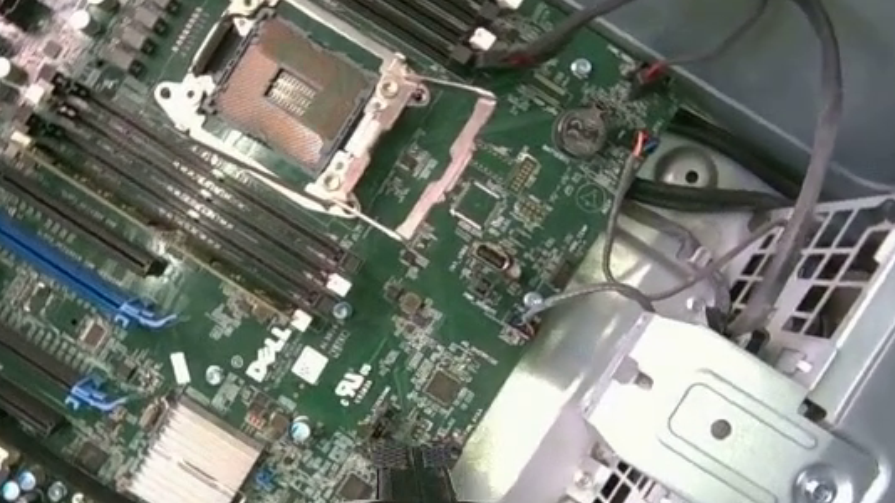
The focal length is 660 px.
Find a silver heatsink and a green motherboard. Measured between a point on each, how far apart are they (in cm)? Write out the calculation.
Silver heatsink: at (200, 460), depth ≈ 27.7 cm
Green motherboard: at (307, 215), depth ≈ 28.4 cm
Difference across the image ≈ 11.3 cm
Depth difference = 28.4 − 27.7 = 0.7 cm
Distance = √(difference across the image² + depth difference²) = √(11.3² + 0.7²) = 11.3 cm
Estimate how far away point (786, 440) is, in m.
0.201
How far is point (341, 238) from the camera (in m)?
0.283
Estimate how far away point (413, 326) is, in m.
0.284
